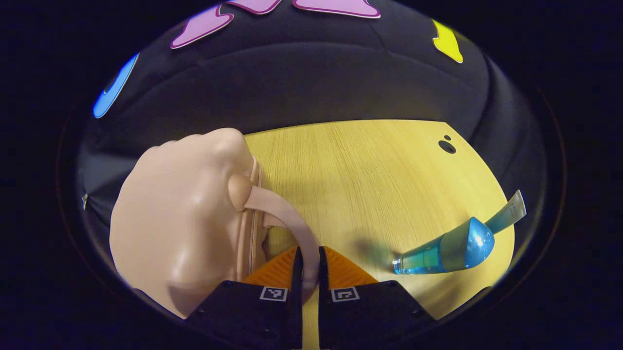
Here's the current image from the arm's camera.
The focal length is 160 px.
(1) Pixel <361, 252> is how far from the camera?
[A] 0.031 m
[B] 0.054 m
[C] 0.163 m
[D] 0.094 m
Solution: [C]
(2) Give the depth of pixel <372, 243> relative to the camera.
[A] 0.168 m
[B] 0.349 m
[C] 0.727 m
Solution: [A]
(3) please estimate depth for pixel <352, 129>
[A] 0.173 m
[B] 0.541 m
[C] 0.306 m
[D] 0.098 m
Solution: [C]
(4) Range to pixel <378, 99>?
[A] 0.127 m
[B] 0.259 m
Solution: [B]
(5) Find the real distance, not the image one, between pixel <352, 129> and pixel <372, 243>.
[A] 0.251 m
[B] 0.478 m
Solution: [A]
(6) By how much does the camera's distance to pixel <385, 98> exceed its distance to pixel <368, 71>?
[A] 0.018 m
[B] 0.056 m
[C] 0.032 m
Solution: [B]
(7) How far are pixel <375, 101> and pixel <385, 98> from each other?
[A] 0.072 m
[B] 0.023 m
[C] 0.041 m
[D] 0.129 m
Solution: [B]
(8) Tell me the distance between the camera and pixel <375, 101>.
[A] 0.264 m
[B] 0.156 m
Solution: [A]
